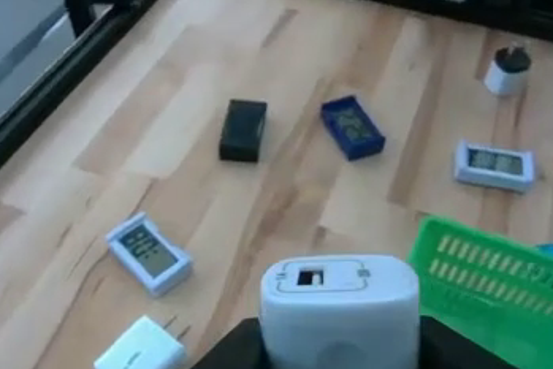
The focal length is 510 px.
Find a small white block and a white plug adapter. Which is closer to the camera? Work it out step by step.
Small white block: at (138, 363), depth ≈ 31.2 cm
White plug adapter: at (339, 300), depth ≈ 8.3 cm
Depths: 8.3 < 31.2
Closer: white plug adapter
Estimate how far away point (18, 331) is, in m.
0.351
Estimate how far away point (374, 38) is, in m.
0.542
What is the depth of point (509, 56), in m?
0.477
